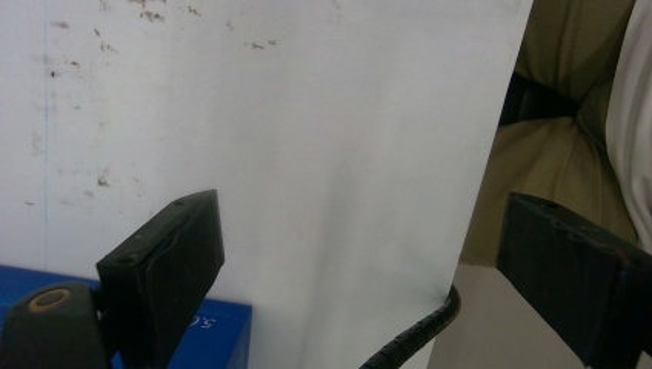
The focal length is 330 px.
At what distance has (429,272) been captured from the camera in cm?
24.1

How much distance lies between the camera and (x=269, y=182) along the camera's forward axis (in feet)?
0.754

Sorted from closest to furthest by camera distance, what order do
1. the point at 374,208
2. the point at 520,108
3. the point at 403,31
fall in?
the point at 403,31, the point at 374,208, the point at 520,108

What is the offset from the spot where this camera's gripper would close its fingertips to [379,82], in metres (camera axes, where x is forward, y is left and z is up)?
(0.101, -0.024, 0.074)

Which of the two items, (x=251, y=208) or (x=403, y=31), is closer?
(x=403, y=31)

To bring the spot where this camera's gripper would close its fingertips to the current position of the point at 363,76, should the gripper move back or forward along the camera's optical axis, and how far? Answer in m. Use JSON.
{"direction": "forward", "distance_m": 0.101}

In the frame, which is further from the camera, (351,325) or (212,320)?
(351,325)

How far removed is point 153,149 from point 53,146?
0.232ft

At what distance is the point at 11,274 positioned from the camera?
0.241m

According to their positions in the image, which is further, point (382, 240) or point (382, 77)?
point (382, 240)

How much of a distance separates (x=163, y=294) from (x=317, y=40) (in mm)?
185

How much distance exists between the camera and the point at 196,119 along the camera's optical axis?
0.730ft

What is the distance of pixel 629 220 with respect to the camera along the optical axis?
296mm

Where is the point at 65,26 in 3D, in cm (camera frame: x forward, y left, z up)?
(21.3, 16.8, 10.2)

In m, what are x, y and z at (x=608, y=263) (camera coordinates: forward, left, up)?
(0.060, -0.051, -0.014)

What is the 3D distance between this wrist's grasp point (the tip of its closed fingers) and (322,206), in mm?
120

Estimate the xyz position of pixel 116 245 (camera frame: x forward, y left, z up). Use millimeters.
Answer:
(242, 154, -44)

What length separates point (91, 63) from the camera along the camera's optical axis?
217 mm

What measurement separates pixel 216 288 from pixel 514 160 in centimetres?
30.9

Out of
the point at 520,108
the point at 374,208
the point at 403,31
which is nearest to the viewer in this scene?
the point at 403,31

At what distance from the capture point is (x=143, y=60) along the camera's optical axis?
0.216 metres

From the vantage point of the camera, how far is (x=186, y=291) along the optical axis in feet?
0.255

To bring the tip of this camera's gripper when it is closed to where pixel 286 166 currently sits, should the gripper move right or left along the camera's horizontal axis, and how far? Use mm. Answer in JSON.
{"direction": "left", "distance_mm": 37}

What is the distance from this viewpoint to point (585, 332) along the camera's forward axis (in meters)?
0.066

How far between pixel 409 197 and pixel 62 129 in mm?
242

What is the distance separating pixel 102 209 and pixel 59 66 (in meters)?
0.099

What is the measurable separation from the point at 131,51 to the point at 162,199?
3.90 inches
